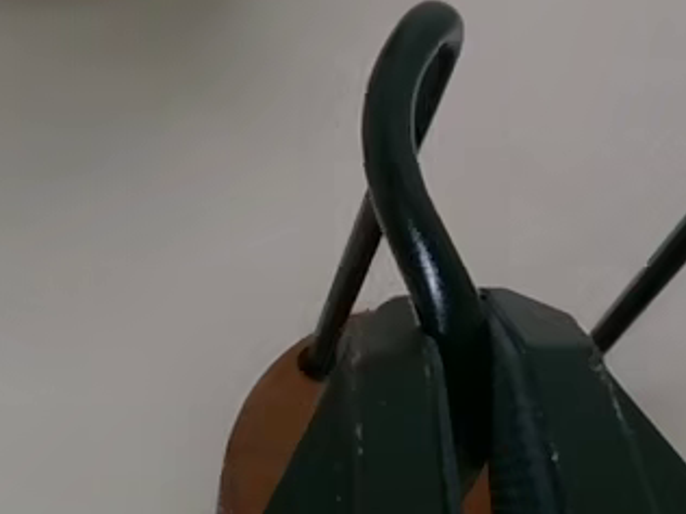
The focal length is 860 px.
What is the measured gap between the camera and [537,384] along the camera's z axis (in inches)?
2.92

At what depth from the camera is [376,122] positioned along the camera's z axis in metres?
0.096

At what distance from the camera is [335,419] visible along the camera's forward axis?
2.89 inches

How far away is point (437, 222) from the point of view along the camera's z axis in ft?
0.302

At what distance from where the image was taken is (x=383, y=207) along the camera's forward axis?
0.302 ft

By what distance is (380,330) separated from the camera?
86 mm

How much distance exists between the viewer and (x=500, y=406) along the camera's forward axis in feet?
0.260
